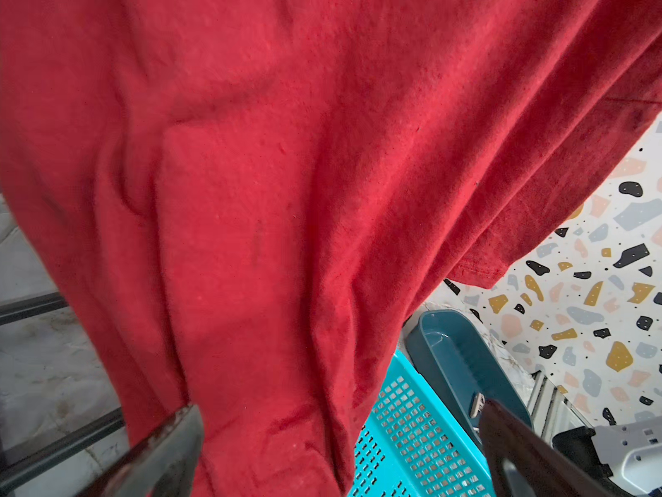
Q: I'm checking: pixel (660, 178) further than 13 inches from the camera?
A: Yes
Q: Estimate the camera's range to pixel (416, 56). [inches]
A: Close to 5.1 inches.
Q: How distant is pixel (425, 117) from pixel (660, 178) (inches)?
A: Estimated: 26.7 inches.
Q: Measure pixel (611, 91) to pixel (437, 15), straight line. [inches]
A: I'd say 5.0 inches.
Q: I'd like to know the distance between pixel (580, 414) and pixel (540, 477). [inches]
A: Roughly 34.0 inches.
Q: Tell me the distance from the viewpoint to pixel (611, 91). [inches]
A: About 6.4 inches from the camera.
Q: How far away from the viewer does pixel (437, 15) sit (inches)?
A: Roughly 4.9 inches.
Q: Depth check: which is nearer the camera, pixel (580, 414) or pixel (425, 117)?
A: The closer one is pixel (425, 117).
